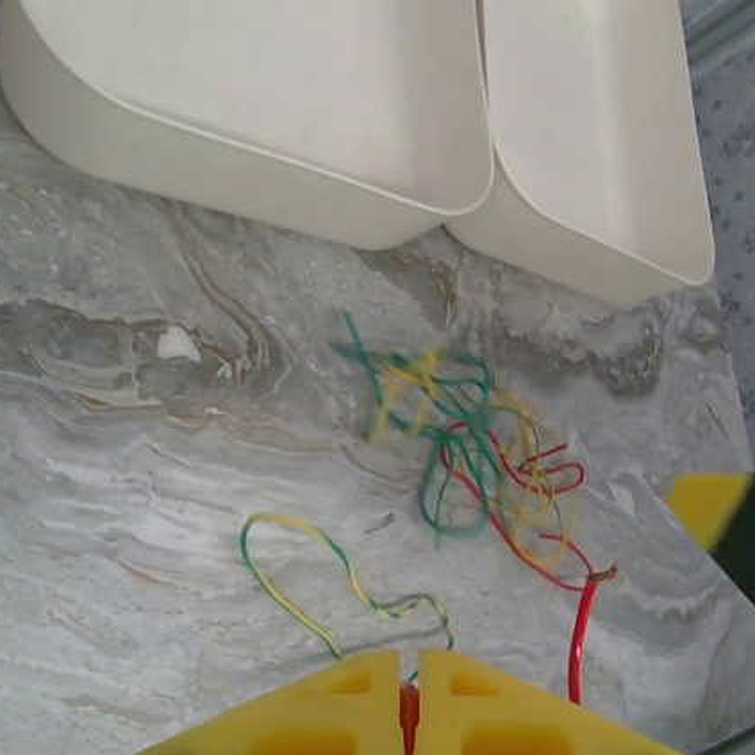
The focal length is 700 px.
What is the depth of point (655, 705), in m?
0.522
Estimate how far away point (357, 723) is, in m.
0.071
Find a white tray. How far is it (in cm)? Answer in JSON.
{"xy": [320, 116], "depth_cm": 43.0}
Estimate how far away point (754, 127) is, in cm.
76.9
